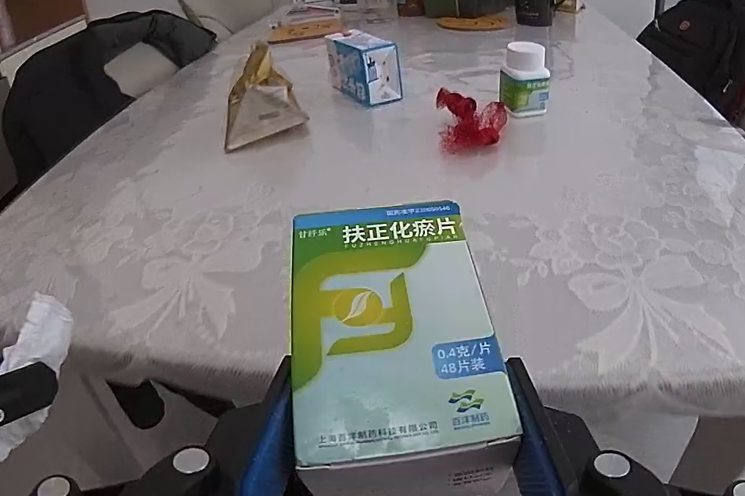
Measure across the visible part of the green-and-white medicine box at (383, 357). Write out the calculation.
Physical size ≈ 4.6 cm
Opposite edges: (291, 366), (498, 346)
Apparent size = sqrt((498 - 291)^2 + (366 - 346)^2) = 208 px
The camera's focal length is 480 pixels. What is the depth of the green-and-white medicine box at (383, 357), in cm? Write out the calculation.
Distance = focal length * physical size / apparent size = 480 * 4.6 / 208 = 10.6 cm
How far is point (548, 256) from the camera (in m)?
0.28
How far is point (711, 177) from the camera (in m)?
0.35
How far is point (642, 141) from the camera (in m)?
0.40
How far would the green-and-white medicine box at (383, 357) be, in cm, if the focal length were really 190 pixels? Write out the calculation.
Distance = focal length * physical size / apparent size = 190 * 4.6 / 208 = 4.2 cm
